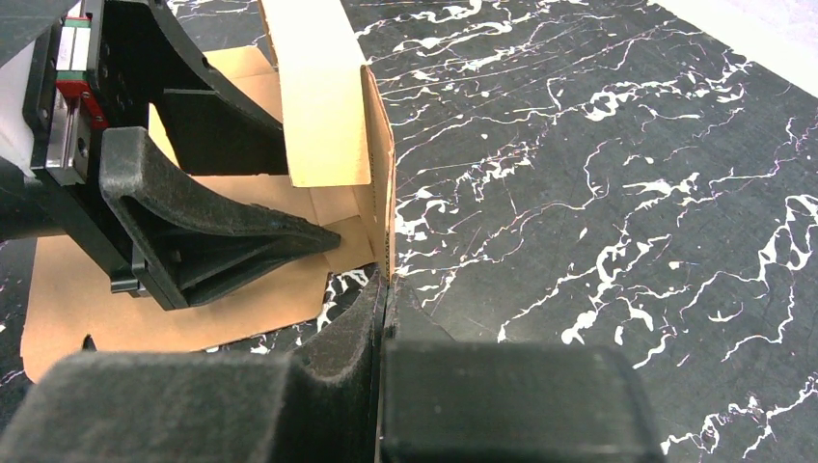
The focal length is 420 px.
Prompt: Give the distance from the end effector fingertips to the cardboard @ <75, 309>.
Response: ~0.191 meters

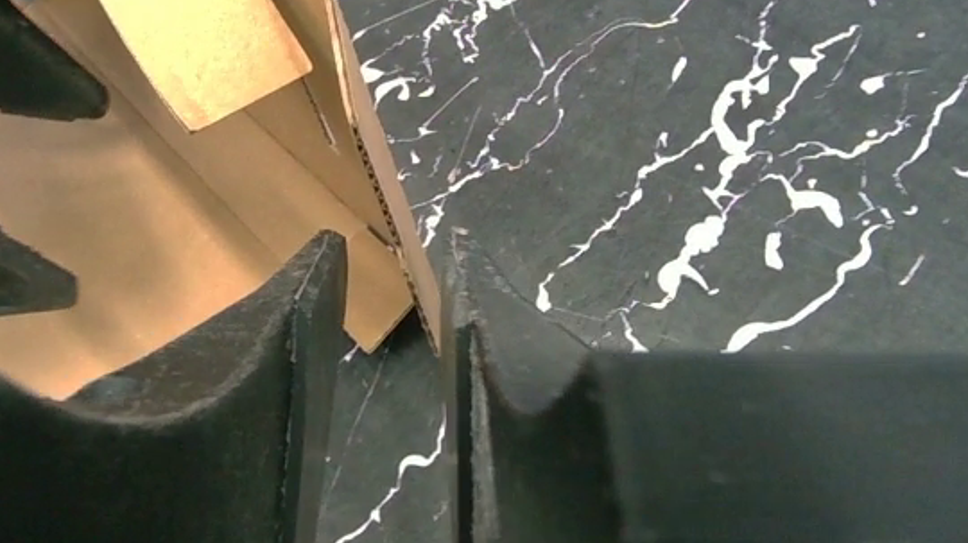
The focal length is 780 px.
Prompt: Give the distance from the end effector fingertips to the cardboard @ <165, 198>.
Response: ~0.147 meters

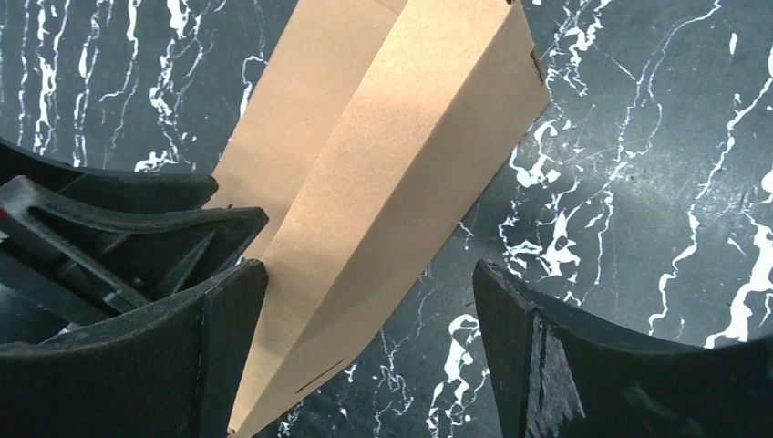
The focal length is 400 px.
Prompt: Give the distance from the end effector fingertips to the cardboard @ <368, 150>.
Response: ~0.045 meters

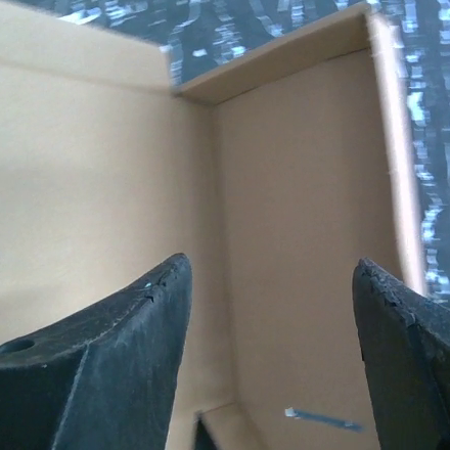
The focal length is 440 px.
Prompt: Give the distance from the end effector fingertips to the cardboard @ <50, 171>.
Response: ~0.133 meters

